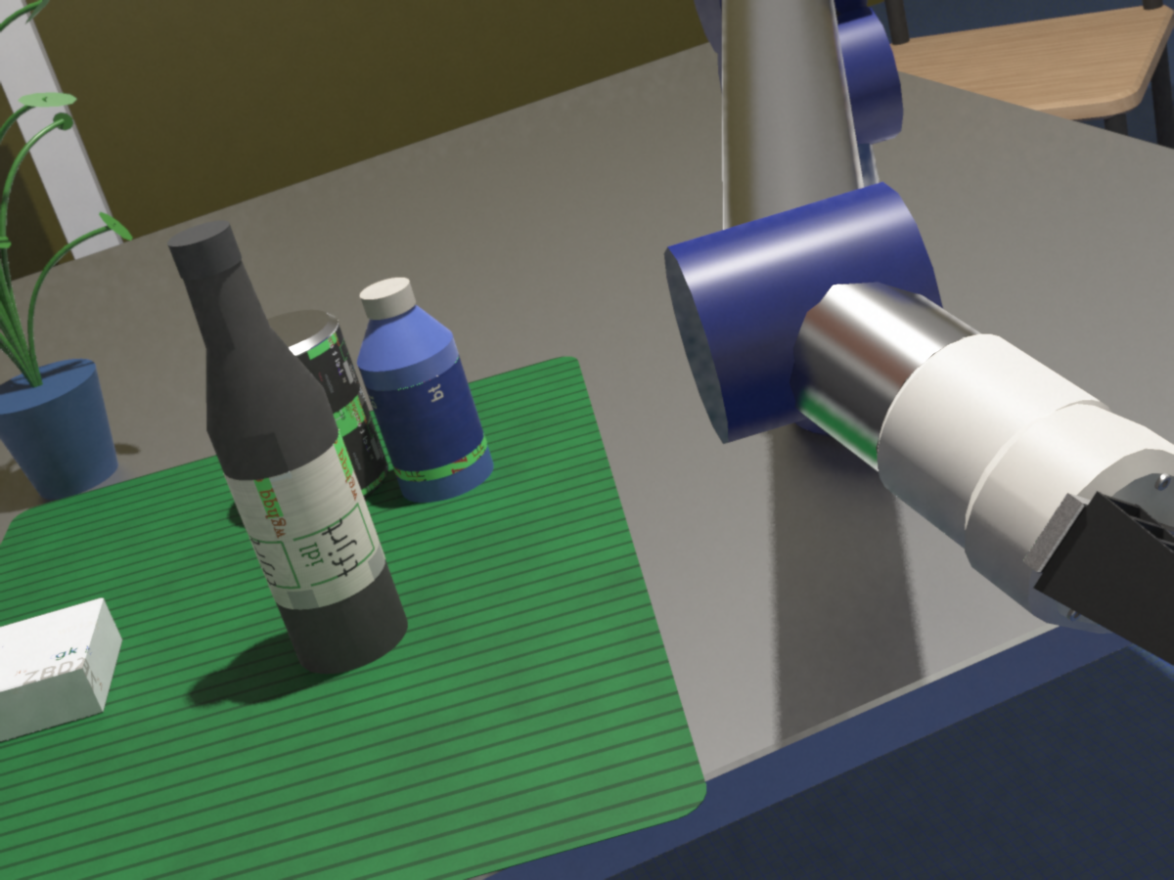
[request] Which is the closer of the two, the point at (974,362) or the bottle at (288,468)?
[reply] the point at (974,362)
[request] depth of the point at (81,544)
[reply] 1044 millimeters
[request] Report the depth value at the point at (154,2).
[reply] 4090 millimeters
[request] From this vantage point, how far off is the point at (293,543)?
[reply] 787 millimeters
[request] If I'm looking through this camera, how far away is the point at (328,75)?
[reply] 4297 millimeters
[request] closer to camera: the point at (253,208) or the point at (1151,611)?
[reply] the point at (1151,611)
[request] How far is the bottle at (288,468) located from the point at (154,2)?
[reply] 3632 millimeters
[request] Length of the straight line joining the point at (293,543) and the point at (974,362)?
[reply] 403 millimeters
